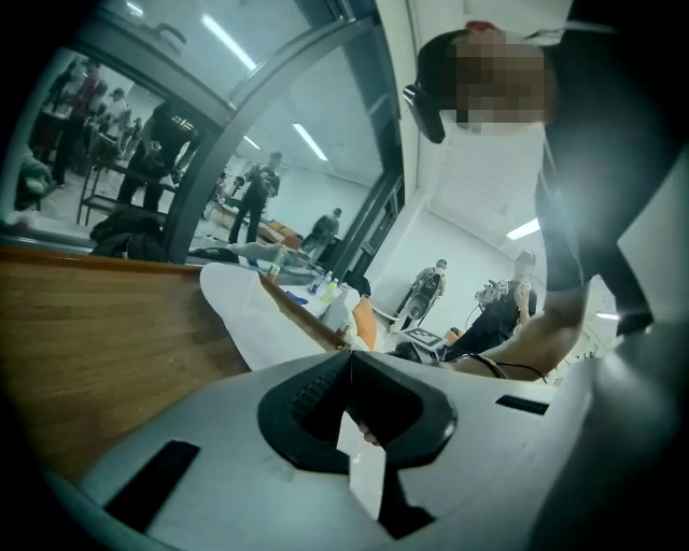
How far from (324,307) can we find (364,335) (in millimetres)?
388

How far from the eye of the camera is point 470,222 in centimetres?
298.1

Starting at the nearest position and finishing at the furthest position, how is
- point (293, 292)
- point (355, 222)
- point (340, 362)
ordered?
point (340, 362) → point (293, 292) → point (355, 222)

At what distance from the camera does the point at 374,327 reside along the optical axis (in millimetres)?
1396

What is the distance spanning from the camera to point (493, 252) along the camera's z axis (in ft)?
9.595

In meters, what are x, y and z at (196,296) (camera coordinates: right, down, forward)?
(-0.224, 0.034, 0.192)

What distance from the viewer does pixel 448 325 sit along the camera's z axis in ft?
10.266

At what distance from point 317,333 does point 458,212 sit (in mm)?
3958

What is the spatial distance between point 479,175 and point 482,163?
0.281 meters

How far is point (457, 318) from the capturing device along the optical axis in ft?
10.138

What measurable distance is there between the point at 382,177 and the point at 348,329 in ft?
7.058

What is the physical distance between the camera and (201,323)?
0.163 metres

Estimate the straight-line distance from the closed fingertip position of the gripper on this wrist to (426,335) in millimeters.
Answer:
198

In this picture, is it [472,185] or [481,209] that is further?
[481,209]

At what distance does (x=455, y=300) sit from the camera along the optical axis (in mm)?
3125

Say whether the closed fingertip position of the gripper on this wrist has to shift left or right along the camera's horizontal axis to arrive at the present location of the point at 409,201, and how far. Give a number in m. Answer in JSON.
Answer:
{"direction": "right", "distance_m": 1.125}

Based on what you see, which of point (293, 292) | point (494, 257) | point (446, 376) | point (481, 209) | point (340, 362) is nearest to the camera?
point (446, 376)

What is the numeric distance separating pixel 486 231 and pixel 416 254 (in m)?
1.673

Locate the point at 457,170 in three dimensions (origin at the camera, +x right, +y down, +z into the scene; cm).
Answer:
(175.0, -164.0, 203.7)

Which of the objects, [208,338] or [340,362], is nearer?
[340,362]

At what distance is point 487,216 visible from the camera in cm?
247.5

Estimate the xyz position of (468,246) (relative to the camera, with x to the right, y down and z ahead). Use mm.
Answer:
(2712, -594, 3103)

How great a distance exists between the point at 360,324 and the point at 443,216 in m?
3.434

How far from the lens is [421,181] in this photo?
8.104 feet

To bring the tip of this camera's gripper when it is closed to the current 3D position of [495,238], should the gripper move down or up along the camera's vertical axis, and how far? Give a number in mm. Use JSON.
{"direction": "up", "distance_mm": 817}

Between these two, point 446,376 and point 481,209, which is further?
point 481,209

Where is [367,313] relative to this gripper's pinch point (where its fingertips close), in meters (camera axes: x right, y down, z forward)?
(0.178, 0.301, 1.298)
